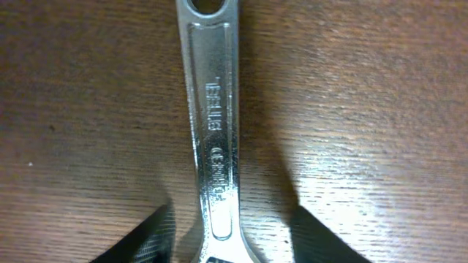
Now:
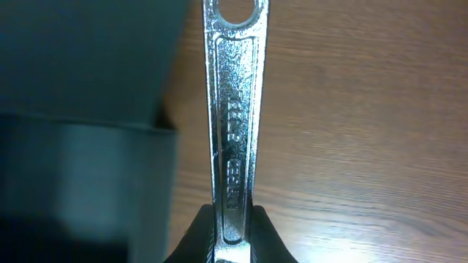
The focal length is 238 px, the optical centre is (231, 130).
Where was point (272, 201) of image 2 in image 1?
out of view
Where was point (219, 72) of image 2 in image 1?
moved
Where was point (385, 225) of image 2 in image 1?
out of view
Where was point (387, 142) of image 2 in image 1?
[412, 164]
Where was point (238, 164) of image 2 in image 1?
moved
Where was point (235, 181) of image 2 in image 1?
moved
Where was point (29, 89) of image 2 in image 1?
out of view
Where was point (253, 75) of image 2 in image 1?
moved
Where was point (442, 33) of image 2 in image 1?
out of view
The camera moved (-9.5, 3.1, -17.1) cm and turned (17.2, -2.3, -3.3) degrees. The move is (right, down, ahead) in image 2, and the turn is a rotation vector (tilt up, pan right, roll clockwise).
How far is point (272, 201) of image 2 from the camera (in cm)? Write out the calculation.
In image 1: out of view, so can't triangulate
Depth ≈ 25.7 cm
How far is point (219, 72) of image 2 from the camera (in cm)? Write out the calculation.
In image 1: it moved, so can't triangulate
Depth ≈ 7.0 cm
